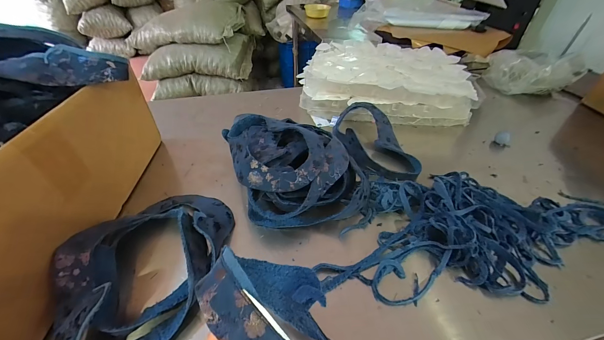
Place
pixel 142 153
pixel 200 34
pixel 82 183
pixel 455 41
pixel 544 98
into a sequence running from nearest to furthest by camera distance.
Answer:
pixel 82 183 < pixel 142 153 < pixel 544 98 < pixel 455 41 < pixel 200 34

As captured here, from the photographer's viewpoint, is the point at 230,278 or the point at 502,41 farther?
the point at 502,41

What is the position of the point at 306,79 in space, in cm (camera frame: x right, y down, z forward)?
(1.4, -26.3, 73.4)

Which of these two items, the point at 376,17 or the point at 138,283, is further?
the point at 376,17

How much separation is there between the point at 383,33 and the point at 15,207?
4.077ft

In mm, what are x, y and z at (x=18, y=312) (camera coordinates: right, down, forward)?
(-313, 157, 280)

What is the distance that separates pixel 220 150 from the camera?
61.4 cm

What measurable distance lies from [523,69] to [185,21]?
233.8 centimetres

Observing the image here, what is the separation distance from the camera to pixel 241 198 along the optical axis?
0.490m

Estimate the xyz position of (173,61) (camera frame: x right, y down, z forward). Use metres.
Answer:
(-1.135, -0.957, 2.238)

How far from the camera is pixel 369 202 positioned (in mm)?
474

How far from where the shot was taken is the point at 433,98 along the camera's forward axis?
65.6cm

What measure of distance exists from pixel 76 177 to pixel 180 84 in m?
2.293

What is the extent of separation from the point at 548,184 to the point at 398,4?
0.913m

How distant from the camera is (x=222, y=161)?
58.6cm

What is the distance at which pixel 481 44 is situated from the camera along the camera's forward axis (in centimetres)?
103.9

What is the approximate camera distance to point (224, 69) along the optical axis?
7.348 feet

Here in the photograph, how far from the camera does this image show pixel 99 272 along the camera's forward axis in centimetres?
33.5

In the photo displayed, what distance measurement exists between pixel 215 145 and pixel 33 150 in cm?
34.4

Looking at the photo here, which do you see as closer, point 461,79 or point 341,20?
point 461,79

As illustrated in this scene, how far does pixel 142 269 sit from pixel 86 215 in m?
0.117

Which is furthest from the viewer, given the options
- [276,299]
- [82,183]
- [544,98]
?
[544,98]

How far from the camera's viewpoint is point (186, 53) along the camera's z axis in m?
2.233
